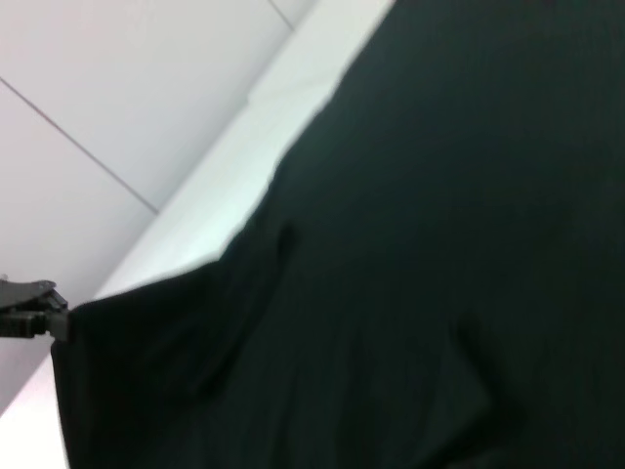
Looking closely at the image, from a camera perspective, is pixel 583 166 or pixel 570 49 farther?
pixel 570 49

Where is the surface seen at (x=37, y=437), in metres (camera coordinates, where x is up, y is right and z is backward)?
(-0.219, -0.305, -0.650)

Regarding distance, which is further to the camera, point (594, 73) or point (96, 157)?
point (96, 157)

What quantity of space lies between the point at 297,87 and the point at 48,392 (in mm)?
507

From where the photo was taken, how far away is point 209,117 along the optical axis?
3.299 feet

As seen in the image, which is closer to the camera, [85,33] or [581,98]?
[581,98]

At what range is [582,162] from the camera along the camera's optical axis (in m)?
0.345

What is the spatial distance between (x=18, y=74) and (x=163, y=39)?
0.223 metres

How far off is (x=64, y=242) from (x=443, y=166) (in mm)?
677

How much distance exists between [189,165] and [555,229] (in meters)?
0.763

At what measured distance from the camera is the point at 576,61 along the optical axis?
408 mm

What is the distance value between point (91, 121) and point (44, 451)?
0.499 m

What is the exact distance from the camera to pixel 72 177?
0.903 m

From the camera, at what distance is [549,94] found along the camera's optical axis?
1.327 feet

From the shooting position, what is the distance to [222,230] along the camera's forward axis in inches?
26.84

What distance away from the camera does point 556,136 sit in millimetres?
375

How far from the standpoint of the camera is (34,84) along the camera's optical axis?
0.860 metres

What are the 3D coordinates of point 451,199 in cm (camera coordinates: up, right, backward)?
(2.5, 9.1, -40.3)

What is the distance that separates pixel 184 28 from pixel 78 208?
33.3 cm

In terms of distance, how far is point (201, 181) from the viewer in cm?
86.4

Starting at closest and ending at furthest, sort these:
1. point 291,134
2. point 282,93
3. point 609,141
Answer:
1. point 609,141
2. point 291,134
3. point 282,93

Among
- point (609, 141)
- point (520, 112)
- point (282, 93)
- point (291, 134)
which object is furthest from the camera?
point (282, 93)

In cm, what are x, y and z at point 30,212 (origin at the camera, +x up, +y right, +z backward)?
(3.5, -42.3, -87.9)
